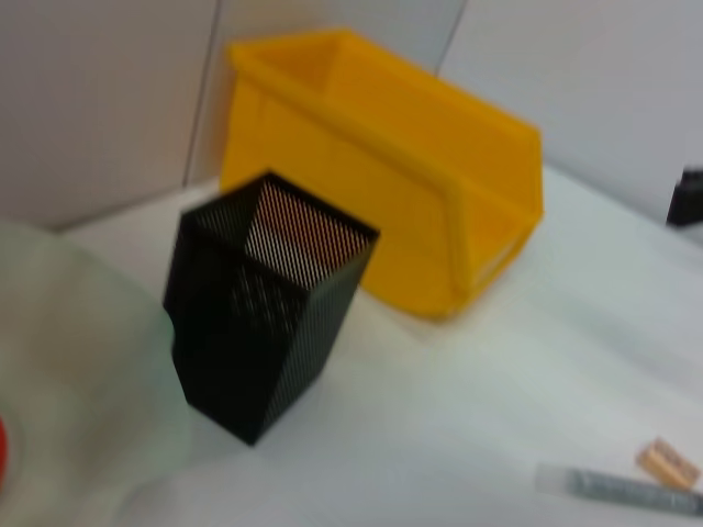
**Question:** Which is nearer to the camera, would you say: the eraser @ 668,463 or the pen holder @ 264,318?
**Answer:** the pen holder

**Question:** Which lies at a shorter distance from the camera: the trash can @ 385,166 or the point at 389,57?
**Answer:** the trash can @ 385,166

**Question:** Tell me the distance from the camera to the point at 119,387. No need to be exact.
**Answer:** about 31 centimetres

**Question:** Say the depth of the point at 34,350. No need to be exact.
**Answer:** about 33 centimetres

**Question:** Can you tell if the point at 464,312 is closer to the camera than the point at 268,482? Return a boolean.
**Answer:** false

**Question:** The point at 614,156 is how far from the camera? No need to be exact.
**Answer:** about 71 centimetres

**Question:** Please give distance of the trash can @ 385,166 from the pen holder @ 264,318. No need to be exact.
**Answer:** about 16 centimetres

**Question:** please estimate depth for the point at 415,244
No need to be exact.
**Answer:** about 44 centimetres

